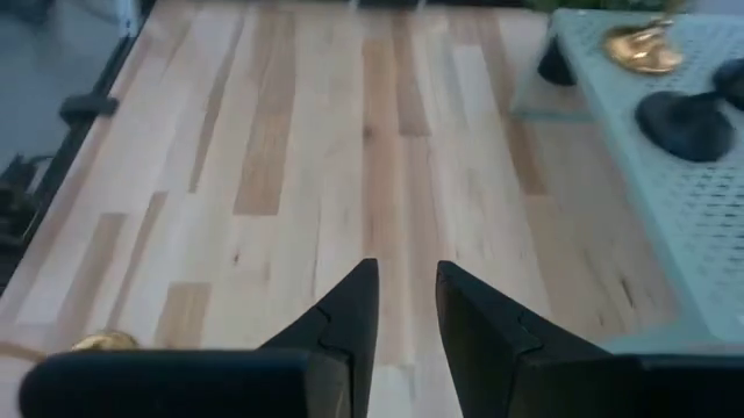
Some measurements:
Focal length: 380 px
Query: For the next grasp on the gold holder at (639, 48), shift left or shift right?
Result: Right.
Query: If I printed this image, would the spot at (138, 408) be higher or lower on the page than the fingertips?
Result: Lower.
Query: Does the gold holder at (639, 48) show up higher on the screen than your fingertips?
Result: Yes.
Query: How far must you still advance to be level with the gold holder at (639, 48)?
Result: About 257 millimetres.
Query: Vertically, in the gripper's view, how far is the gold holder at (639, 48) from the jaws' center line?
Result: Up 73 millimetres.
